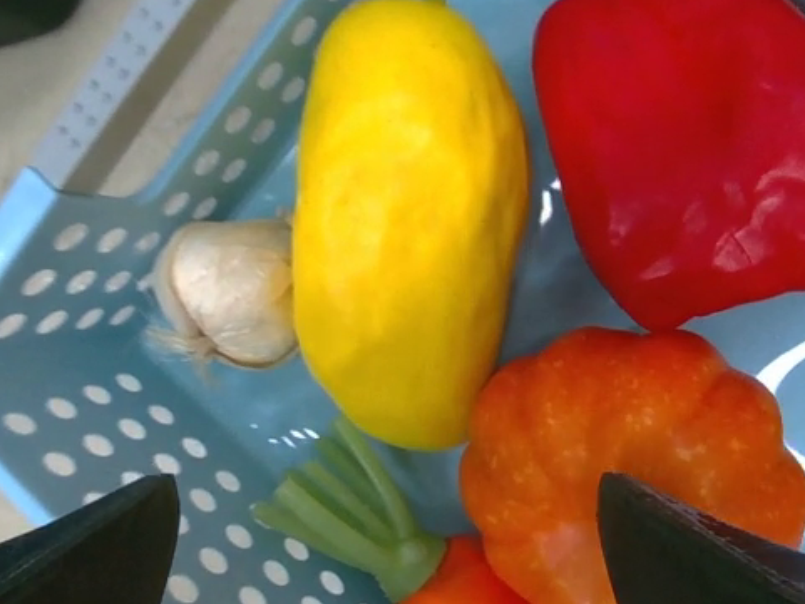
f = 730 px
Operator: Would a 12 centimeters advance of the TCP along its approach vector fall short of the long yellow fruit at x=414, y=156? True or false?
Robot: false
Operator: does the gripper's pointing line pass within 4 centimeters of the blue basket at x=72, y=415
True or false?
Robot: false
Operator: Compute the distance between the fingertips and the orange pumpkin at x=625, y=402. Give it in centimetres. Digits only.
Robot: 6
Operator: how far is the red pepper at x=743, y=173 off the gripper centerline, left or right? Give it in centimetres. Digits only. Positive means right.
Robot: +7
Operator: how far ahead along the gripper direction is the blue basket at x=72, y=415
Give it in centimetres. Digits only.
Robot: 5
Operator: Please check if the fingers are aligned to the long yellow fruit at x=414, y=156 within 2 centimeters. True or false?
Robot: false
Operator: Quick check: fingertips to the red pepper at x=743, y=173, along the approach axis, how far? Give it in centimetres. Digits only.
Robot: 4
